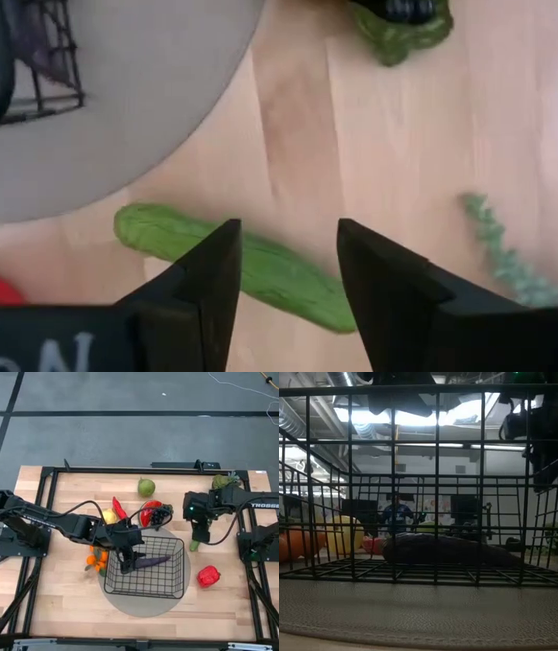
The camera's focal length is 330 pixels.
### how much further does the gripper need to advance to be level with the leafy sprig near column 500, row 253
Roughly 11.2 centimeters.

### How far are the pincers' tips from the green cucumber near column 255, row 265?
Approximately 9.2 centimeters.

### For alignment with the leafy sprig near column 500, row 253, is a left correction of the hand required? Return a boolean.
False

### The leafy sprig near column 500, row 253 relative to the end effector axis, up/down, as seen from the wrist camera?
Roughly 7.6 centimeters down.

